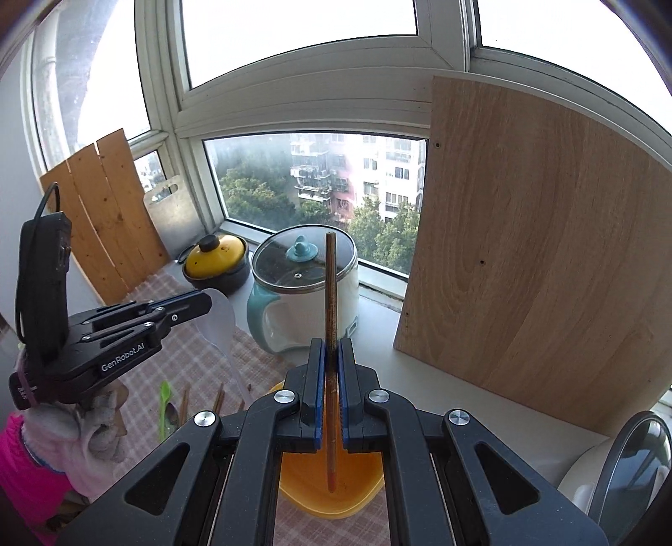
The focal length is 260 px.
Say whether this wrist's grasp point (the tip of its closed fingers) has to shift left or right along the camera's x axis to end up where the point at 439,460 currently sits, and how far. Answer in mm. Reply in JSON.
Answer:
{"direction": "right", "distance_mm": 33}

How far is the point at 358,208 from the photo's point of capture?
49.1cm

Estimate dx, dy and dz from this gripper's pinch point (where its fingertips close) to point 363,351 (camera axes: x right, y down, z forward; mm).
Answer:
(56, 87, 303)

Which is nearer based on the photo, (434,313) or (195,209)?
(434,313)

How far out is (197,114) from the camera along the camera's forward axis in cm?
47.3

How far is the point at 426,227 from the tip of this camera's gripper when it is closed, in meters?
0.23

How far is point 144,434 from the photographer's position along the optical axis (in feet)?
1.01

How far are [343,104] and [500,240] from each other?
26.7 cm

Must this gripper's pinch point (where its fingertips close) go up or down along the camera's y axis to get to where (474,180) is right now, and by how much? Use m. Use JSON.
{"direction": "up", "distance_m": 0.143}

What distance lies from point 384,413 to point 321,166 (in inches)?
19.04

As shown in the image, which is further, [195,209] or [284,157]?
[195,209]

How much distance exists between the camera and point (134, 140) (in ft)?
1.60

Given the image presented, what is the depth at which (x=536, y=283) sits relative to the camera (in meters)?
0.23

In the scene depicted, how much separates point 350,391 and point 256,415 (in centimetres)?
3.3

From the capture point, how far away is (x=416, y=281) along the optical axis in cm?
34.2

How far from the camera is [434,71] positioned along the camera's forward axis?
0.669 ft

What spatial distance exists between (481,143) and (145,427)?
2.129 ft

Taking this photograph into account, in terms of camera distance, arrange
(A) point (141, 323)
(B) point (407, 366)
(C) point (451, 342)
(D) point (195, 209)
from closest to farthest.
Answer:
(A) point (141, 323), (C) point (451, 342), (B) point (407, 366), (D) point (195, 209)

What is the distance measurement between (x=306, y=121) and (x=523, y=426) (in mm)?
608

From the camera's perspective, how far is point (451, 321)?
0.33 metres

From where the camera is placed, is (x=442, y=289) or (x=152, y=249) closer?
(x=442, y=289)

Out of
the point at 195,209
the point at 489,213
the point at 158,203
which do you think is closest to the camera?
the point at 489,213

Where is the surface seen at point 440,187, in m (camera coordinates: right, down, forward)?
(0.125, -0.105, 0.264)

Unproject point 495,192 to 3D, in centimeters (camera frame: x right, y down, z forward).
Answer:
(17.6, -9.3, 22.4)

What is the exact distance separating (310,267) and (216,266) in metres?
0.25

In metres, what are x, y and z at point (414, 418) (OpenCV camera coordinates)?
(0.025, 0.042, 0.067)

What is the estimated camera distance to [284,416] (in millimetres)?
74
